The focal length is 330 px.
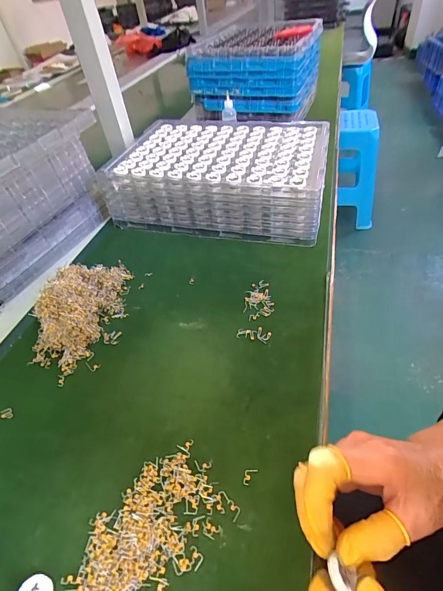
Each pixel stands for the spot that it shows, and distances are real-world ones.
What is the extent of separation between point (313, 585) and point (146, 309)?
0.323 metres

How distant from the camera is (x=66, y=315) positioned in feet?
1.285

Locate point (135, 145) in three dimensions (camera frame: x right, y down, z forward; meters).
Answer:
(-0.154, -0.270, 0.589)

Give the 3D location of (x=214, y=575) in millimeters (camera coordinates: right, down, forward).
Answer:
(-6, 207, 242)

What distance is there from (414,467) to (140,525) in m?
0.208

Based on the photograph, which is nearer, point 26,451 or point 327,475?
point 327,475

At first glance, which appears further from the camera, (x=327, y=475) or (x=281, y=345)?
(x=281, y=345)

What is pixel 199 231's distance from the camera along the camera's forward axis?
1.754 ft

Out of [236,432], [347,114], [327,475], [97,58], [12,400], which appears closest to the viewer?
[327,475]

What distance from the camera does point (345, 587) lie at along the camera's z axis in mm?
200

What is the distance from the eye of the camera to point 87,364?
1.252ft

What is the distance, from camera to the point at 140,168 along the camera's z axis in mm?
528

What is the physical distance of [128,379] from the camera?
1.188ft

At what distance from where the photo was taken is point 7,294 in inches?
18.49

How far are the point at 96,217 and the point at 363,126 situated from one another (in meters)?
1.415

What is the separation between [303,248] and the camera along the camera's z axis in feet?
1.646

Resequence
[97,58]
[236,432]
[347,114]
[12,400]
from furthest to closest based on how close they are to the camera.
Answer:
[347,114], [97,58], [12,400], [236,432]

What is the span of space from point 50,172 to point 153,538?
1.585 ft

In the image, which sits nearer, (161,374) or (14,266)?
(161,374)

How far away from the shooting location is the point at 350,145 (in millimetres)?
1489

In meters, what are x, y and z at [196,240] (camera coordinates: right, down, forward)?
(-0.041, -0.091, 0.540)

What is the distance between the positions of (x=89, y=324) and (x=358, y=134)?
141.3 cm

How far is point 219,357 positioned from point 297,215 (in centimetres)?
23.7
